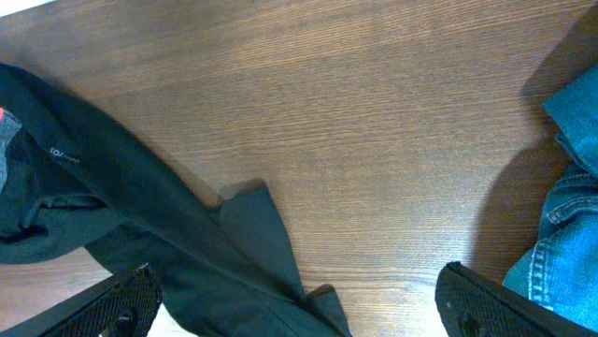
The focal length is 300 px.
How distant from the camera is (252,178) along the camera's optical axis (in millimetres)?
380

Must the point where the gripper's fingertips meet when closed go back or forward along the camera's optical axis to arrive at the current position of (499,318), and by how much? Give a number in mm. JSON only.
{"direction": "back", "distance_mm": 27}

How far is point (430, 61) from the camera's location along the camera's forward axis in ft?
1.054

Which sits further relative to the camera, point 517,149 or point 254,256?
point 254,256

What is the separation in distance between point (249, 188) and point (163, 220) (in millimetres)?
118

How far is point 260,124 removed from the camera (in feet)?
1.225

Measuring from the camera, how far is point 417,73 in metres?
0.325

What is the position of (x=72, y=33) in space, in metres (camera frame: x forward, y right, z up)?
(0.437, -0.326, 0.195)

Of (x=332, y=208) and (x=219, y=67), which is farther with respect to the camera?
(x=219, y=67)

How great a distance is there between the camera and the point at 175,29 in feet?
1.296

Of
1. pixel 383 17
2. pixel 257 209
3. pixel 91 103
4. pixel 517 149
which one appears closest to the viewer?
pixel 517 149

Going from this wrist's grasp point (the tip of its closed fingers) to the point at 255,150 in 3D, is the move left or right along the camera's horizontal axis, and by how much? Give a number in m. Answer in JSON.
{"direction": "left", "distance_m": 0.050}

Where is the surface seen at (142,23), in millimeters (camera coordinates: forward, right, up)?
(407, -208, 194)

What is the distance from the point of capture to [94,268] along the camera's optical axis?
1.479 feet

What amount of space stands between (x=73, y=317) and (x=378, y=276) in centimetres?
33.2

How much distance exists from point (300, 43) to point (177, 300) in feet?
1.172

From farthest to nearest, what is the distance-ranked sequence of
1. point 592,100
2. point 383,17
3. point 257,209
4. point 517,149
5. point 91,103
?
1. point 91,103
2. point 257,209
3. point 383,17
4. point 517,149
5. point 592,100

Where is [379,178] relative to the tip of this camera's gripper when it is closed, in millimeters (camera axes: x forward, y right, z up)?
(246, 94, 23)

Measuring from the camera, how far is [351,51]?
0.341 meters

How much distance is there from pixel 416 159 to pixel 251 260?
23.0 centimetres

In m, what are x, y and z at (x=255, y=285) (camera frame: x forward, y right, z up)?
(0.361, -0.049, -0.141)

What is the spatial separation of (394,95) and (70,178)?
42.3 cm

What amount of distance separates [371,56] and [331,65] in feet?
0.148

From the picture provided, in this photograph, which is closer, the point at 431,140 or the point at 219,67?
the point at 431,140

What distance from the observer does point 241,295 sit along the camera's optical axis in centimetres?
36.4

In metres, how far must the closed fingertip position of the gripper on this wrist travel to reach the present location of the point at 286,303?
0.294

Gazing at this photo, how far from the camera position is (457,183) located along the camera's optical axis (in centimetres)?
32.1
